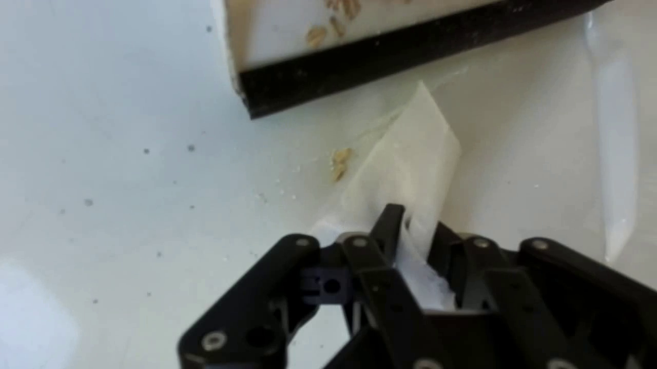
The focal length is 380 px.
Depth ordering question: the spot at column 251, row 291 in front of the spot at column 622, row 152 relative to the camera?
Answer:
yep
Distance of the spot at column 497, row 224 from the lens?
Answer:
8.2 in
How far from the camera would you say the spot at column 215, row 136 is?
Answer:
5.3 in
